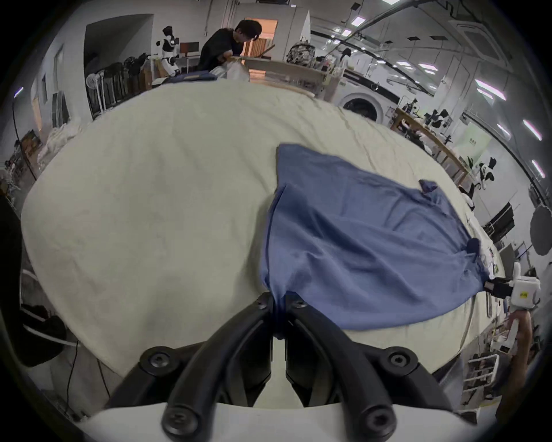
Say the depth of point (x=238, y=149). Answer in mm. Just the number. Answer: 264
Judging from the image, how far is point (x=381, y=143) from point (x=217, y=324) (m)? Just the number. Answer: 0.707
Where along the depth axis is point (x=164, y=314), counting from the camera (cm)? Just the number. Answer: 12.6
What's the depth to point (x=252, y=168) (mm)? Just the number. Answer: 244
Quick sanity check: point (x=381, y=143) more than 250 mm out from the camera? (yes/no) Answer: Yes.
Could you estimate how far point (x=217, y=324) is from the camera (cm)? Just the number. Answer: 13.6
